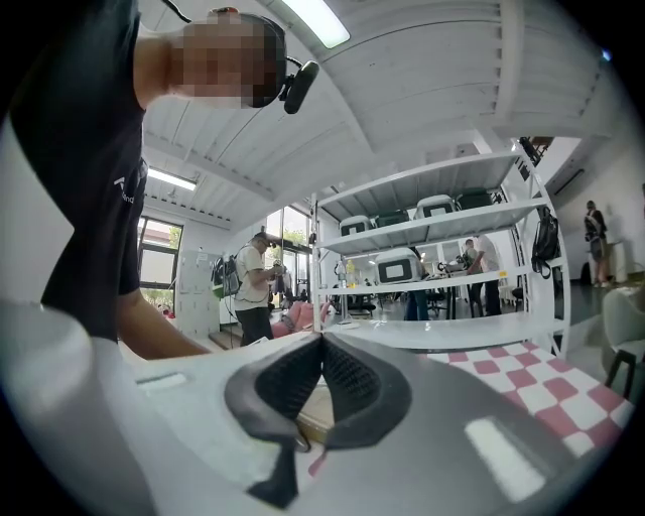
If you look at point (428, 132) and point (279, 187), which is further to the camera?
point (279, 187)

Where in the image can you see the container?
(313, 408)

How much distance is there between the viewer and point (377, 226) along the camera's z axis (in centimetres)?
136.8

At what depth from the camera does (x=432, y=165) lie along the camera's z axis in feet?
3.213

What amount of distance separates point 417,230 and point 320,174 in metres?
1.871

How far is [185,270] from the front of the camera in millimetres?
2643

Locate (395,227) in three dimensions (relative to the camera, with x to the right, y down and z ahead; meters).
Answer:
(0.549, -0.223, 1.079)

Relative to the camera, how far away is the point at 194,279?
276.2cm

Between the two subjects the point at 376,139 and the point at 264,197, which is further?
the point at 264,197

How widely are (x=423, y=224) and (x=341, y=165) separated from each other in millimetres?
1764

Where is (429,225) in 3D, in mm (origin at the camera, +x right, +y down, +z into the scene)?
(792, -233, 984)

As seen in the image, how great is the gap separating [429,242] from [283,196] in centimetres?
260.0

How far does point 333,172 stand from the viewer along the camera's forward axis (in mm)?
2255

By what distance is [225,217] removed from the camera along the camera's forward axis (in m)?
3.798

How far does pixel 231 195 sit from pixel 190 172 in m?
0.961

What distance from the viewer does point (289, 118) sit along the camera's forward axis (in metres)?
1.486

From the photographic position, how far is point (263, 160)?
7.022 ft

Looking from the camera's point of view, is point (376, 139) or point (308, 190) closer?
point (376, 139)
